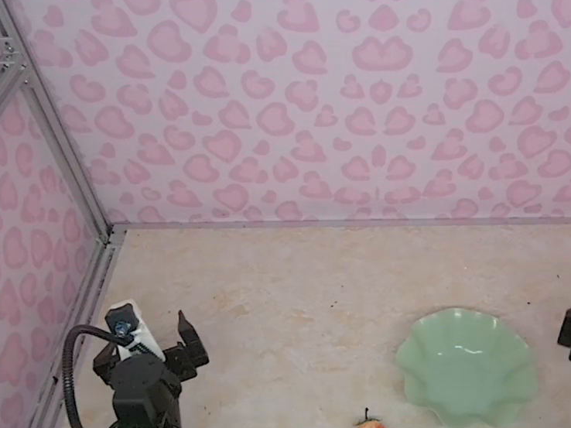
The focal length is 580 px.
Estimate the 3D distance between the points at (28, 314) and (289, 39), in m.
0.656
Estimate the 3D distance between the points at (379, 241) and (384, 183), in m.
0.121
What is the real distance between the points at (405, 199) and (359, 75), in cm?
30.2
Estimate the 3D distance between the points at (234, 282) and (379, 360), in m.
0.329
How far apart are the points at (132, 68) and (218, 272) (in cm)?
40.4
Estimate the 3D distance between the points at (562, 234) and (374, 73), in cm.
52.7
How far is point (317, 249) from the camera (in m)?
1.200
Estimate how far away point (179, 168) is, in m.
1.163
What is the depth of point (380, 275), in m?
1.152
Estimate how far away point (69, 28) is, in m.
0.941
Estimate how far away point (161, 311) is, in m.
1.099
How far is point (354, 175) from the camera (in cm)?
118.1
